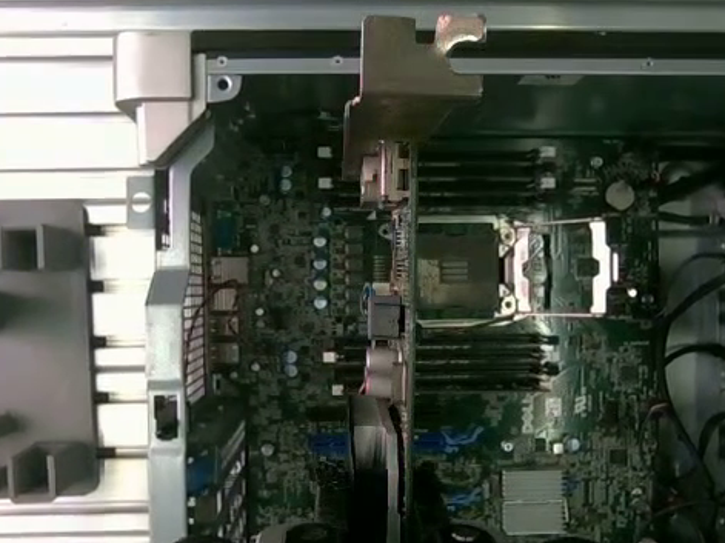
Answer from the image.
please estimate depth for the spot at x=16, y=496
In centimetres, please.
The camera is 37.4 cm from the spot at x=16, y=496.

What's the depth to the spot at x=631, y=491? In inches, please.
I'd say 16.4 in.

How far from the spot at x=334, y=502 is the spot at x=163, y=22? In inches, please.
About 15.9 in apart.

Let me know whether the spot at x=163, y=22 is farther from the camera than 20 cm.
Yes.

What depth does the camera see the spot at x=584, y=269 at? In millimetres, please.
Its depth is about 418 mm.

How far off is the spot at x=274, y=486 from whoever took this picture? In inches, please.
16.0 in from the camera.

